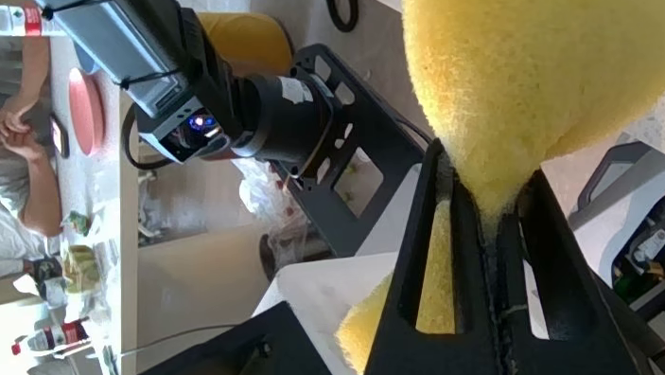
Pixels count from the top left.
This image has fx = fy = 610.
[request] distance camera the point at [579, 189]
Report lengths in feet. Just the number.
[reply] 3.9
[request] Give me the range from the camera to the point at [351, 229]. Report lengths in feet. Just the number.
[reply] 2.0
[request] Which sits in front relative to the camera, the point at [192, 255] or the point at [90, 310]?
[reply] point at [90, 310]
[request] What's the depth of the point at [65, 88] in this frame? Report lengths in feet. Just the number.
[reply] 5.4
